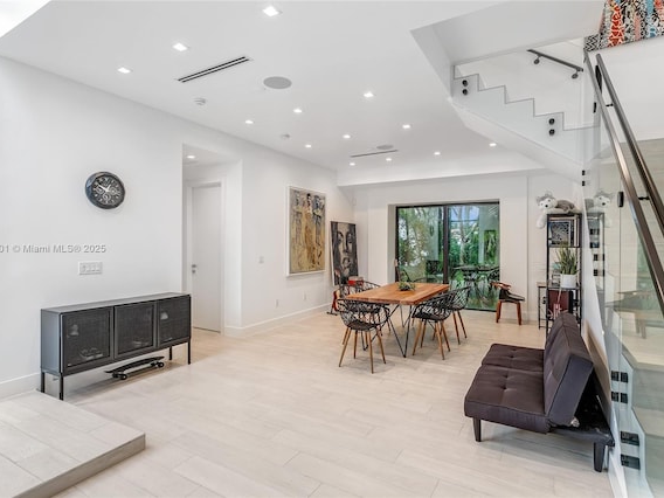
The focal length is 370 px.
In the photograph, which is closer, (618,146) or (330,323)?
(618,146)

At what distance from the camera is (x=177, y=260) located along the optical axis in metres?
4.84

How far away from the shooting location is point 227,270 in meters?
6.02

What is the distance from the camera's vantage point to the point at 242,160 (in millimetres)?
5905

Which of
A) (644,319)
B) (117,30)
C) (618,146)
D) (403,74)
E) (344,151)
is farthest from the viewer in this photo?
(344,151)

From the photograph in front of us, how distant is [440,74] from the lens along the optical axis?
3.70 meters

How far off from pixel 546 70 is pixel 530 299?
4.25 m

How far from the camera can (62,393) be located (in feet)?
11.2

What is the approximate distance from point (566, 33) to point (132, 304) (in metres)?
5.10

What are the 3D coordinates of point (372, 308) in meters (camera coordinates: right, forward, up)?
(0.51, 4.71, -0.74)

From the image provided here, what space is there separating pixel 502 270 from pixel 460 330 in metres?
2.13

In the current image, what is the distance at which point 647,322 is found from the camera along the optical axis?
1.70m

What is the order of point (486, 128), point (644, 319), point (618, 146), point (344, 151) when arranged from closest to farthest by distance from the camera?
point (644, 319) < point (618, 146) < point (486, 128) < point (344, 151)

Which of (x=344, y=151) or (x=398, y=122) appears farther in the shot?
(x=344, y=151)

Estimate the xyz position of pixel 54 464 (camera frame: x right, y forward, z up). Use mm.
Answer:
(-1713, 2300, -1330)

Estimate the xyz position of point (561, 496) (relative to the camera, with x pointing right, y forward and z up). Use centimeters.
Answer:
(133, 218, -144)

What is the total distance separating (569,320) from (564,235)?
9.43 feet

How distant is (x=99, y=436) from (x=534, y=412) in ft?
9.85

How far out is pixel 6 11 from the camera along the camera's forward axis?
2.96m

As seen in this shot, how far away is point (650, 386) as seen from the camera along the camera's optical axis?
1.60 meters

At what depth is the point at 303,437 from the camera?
2812 millimetres

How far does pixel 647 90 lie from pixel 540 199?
192cm
